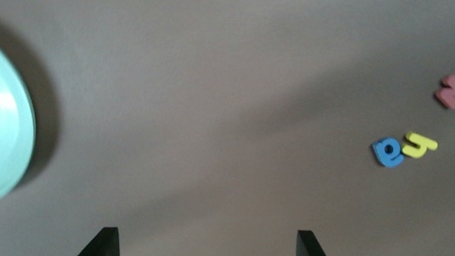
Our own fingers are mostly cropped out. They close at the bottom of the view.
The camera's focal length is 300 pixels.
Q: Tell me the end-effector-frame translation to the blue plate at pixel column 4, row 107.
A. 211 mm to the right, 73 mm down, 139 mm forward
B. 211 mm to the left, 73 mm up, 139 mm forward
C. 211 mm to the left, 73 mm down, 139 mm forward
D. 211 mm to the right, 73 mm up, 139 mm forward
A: B
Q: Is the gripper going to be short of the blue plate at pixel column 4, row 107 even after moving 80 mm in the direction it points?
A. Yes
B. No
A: A
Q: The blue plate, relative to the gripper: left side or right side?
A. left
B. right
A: A
